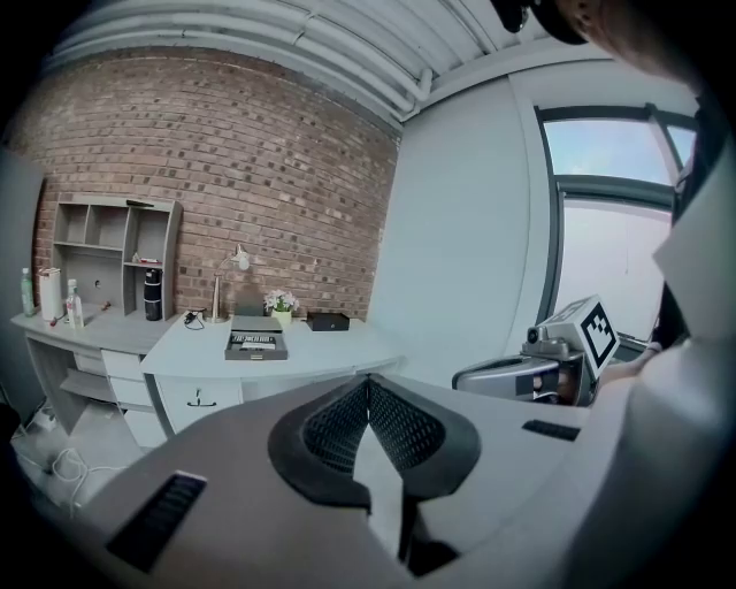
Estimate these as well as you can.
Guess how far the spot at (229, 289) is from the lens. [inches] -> 34.5 inches.
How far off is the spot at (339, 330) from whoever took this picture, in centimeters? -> 108.8 centimeters.
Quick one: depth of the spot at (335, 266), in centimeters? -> 125.3 centimeters.
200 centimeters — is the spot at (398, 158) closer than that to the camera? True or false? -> True.
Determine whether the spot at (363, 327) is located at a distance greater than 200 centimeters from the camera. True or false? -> False.
